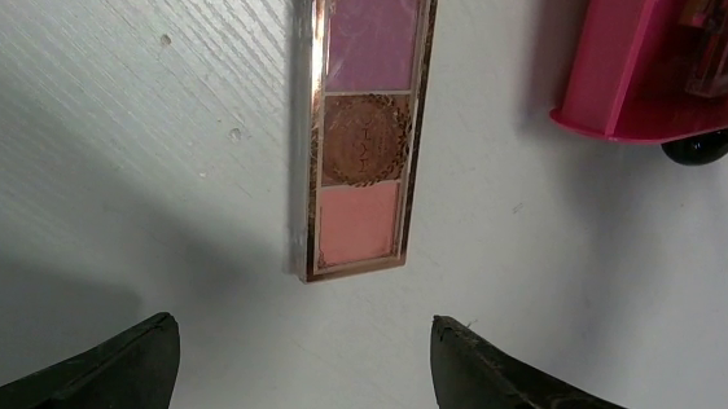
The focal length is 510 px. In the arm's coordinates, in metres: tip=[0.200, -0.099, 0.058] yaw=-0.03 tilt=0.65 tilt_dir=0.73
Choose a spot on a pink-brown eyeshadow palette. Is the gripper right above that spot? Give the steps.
Pink-brown eyeshadow palette: pixel (365, 31)
Going straight down, the gripper lands at: (243, 264)
Error right in the picture ≈ 0.043 m
Error up in the picture ≈ 0.077 m
Picture right, in the arm's axes = (cos(yaw), sin(yaw)) = (cos(-0.03), sin(-0.03)) = (1.000, -0.030)
Picture up, in the arm's axes = (-sin(yaw), cos(yaw)) = (0.030, 1.000)
Move = error right × picture right + error up × picture up = 0.043 × (1.000, -0.030) + 0.077 × (0.030, 1.000) = (0.045, 0.076) m
Target = tip + move = (0.200, -0.099) + (0.045, 0.076) = (0.245, -0.023) m
Length of the move = √(0.045² + 0.076²) = 0.088 m
Lined up (within 0.02 m)? 0.088 ≥ 0.02, so no
